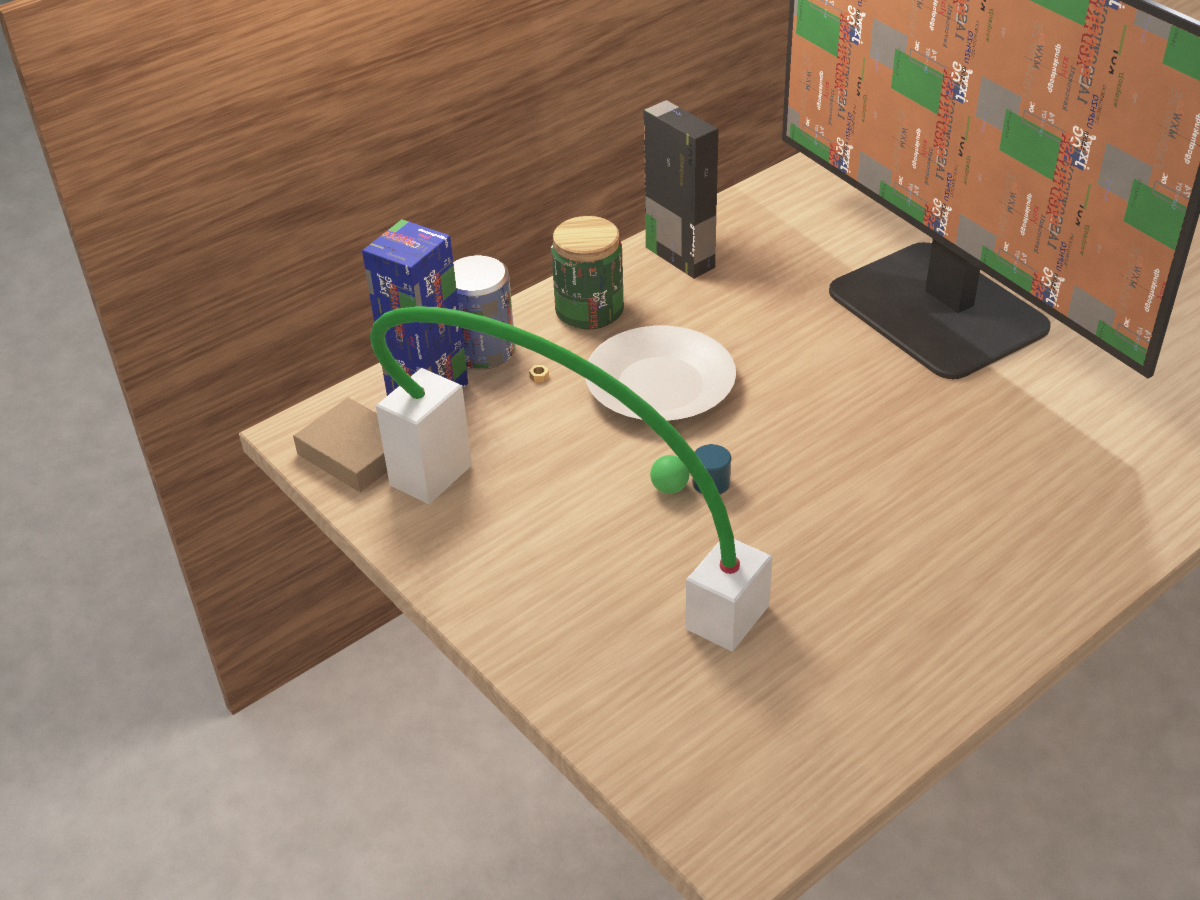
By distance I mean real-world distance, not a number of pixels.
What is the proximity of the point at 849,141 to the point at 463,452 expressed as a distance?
60.3cm

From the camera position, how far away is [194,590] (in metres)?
2.118

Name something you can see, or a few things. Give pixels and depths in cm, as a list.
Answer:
- can (485, 299): 157.5 cm

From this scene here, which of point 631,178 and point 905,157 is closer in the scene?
point 905,157

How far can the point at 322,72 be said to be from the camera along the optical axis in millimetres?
1809

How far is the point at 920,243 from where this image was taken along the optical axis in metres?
1.781

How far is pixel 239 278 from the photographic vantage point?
6.190 ft

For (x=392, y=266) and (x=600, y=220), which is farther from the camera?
(x=600, y=220)

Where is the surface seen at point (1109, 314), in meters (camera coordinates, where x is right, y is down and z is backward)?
(0.513, -0.136, -1.458)

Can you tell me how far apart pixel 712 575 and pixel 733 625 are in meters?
0.048

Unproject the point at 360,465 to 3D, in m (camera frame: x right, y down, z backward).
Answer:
(-0.246, 0.016, -1.488)

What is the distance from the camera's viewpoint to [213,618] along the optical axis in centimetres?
217.3

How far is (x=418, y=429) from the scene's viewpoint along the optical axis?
1412 millimetres

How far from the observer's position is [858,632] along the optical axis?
1.337 m

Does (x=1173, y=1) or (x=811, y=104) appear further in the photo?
(x=1173, y=1)

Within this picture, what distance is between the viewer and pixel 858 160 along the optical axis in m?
1.702

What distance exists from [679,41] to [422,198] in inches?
19.13

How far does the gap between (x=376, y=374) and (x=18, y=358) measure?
1.684m
